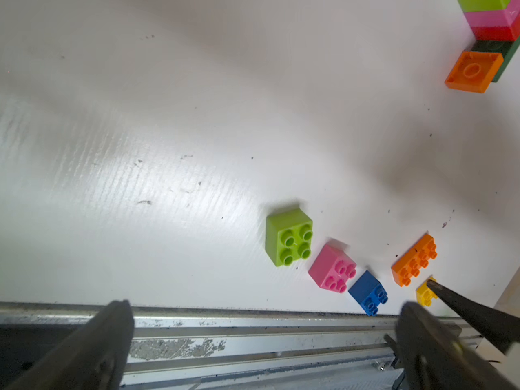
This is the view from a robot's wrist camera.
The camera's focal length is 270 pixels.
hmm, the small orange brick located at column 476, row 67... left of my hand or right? right
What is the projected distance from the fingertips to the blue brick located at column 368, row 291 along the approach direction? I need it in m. 0.137 m
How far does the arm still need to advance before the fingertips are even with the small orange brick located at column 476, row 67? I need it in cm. 18.7 cm
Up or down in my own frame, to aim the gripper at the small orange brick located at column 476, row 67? up
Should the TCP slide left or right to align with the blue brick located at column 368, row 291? right
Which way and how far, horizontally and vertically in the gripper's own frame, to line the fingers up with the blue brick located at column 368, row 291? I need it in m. right by 0.111 m, down by 0.158 m
